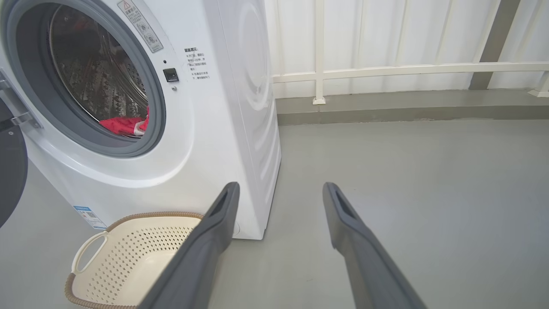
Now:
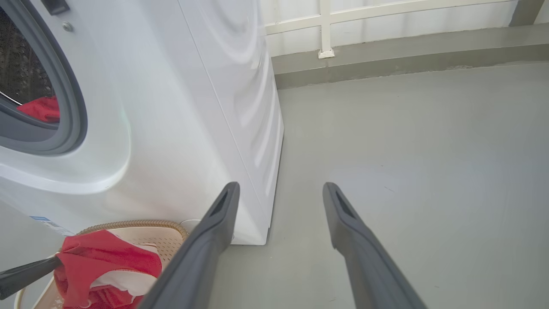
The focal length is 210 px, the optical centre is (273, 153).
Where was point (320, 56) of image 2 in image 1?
[314, 102]
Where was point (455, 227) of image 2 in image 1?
[403, 235]
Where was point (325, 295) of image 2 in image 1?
[304, 277]
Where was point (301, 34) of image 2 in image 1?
[301, 84]
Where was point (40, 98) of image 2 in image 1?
[116, 118]
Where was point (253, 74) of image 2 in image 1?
[264, 116]
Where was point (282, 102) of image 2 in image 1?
[281, 136]
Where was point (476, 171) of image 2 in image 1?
[424, 198]
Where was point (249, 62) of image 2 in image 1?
[262, 108]
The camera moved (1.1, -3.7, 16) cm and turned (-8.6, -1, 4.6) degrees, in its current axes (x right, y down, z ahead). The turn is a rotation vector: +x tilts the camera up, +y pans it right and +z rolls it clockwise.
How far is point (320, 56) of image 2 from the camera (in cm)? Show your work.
Same point in image 1: (314, 102)
Lens distortion: small
With the camera's turn undone = (314, 102) rotated by (8.6, 1, -4.6) degrees = (314, 63)
Shift in y = 63 - 56 = 7 px, too small to triangulate
Depth ≈ 88.8 cm
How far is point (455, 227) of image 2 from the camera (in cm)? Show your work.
Same point in image 1: (403, 235)
Lens distortion: too large to triangulate
Depth ≈ 37.7 cm
